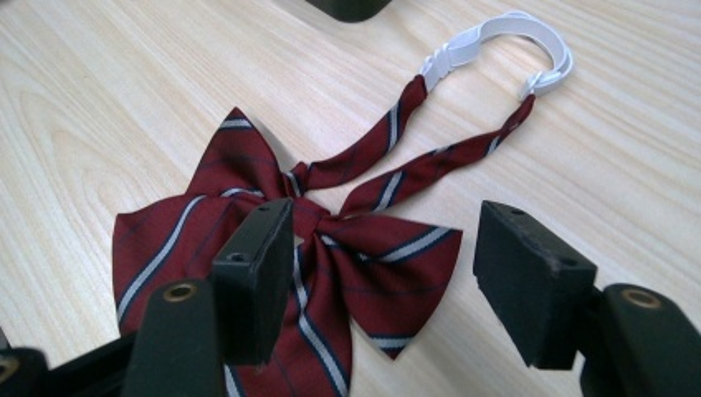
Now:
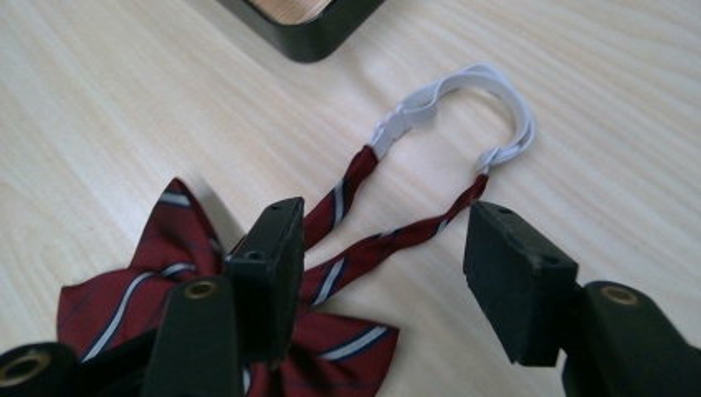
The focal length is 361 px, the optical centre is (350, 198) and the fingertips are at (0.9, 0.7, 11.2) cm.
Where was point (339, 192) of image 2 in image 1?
[394, 115]
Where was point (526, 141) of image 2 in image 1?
[566, 68]
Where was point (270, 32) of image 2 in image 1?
out of view
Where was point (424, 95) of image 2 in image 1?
[466, 36]
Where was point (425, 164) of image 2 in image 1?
[471, 100]
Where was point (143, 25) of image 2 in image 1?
out of view
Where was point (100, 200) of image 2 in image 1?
[155, 141]
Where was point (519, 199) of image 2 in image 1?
[563, 125]
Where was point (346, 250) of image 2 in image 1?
[404, 165]
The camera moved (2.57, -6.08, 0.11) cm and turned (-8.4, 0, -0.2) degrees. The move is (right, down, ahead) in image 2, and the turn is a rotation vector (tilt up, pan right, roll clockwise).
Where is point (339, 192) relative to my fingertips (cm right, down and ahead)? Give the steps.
Match in image 1: (394, 115)
Lens distortion: small
With the camera's turn undone = (394, 115) rotated by (8.4, 0, 0.2) degrees = (396, 57)
Parallax in y = 57 − 192 = -135 px
Pixels from centre = 57 − 198 = -141 px
Depth = (focal length × move down − pixels from centre × move ahead) / parallax = (361 × (-6.08) − (-141) × 0.11) / (-135) = (-2194.88 − (-15.51)) / (-135) = -2179.37 / (-135) = 16.1 cm
Right of the camera = (x − centre x) × depth / focal length = (339 − 350) × 16.1 / 361 = -0.5 cm
Down from the camera = (y − centre y) × depth / focal length = (192 − 198) × 16.1 / 361 = -0.3 cm
From the fingertips = (right, down, depth) − fingertips = (-0.5, -0.3, 16.1) − (0.9, 0.7, 11.2) = (-1.4, -1.0, 4.9) cm
Would closing now pinch that exact spot? no
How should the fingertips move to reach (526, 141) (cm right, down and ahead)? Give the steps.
Match in image 1: (566, 68)
Lens distortion: small
With the camera's turn undone = (566, 68) rotated by (8.4, 0, 0.2) degrees = (581, 5)
Parallax in y = 5 − 141 = -136 px
Pixels from centre = 5 − 198 = -193 px
Depth = (focal length × move down − pixels from centre × move ahead) / parallax = (361 × (-6.08) − (-193) × 0.11) / (-136) = (-2194.88 − (-21.23)) / (-136) = -2173.65 / (-136) = 16.0 cm
Right of the camera = (x − centre x) × depth / focal length = (526 − 350) × 16.0 / 361 = 7.8 cm
Down from the camera = (y − centre y) × depth / focal length = (141 − 198) × 16.0 / 361 = -2.5 cm
From the fingertips = (right, down, depth) − fingertips = (7.8, -2.5, 16.0) − (0.9, 0.7, 11.2) = (6.9, -3.2, 4.8) cm
Would closing now pinch that exact spot? no
